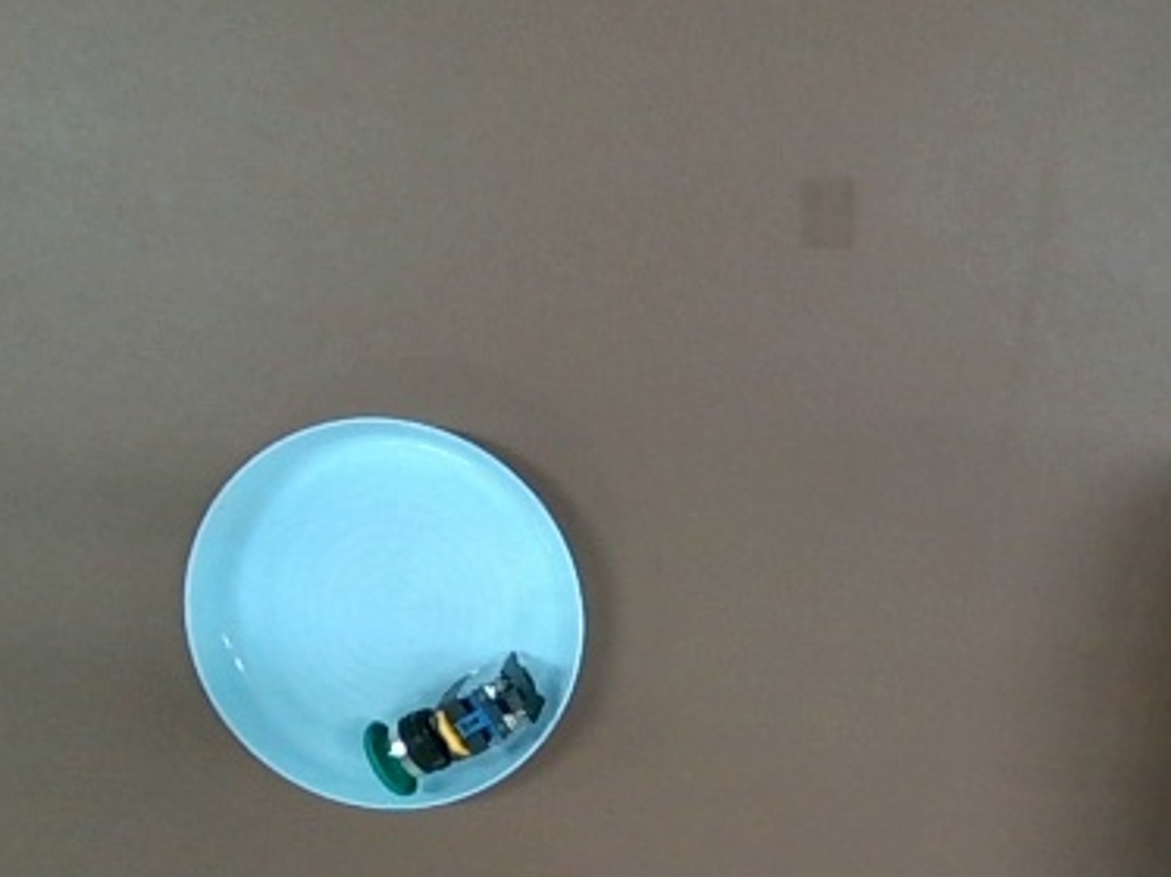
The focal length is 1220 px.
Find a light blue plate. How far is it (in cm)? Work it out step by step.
Pixel: (371, 562)
Edge pixels: (186, 613), (583, 613)
Size in pixels = 583 − 186 = 397 px
True size ≈ 18.4 cm
Distance = focal length × true size ÷ size in pixels = 1220 × 18.4 ÷ 397 = 56.5 cm
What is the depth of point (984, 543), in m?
0.56
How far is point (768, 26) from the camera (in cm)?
52.2
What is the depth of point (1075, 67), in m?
0.52
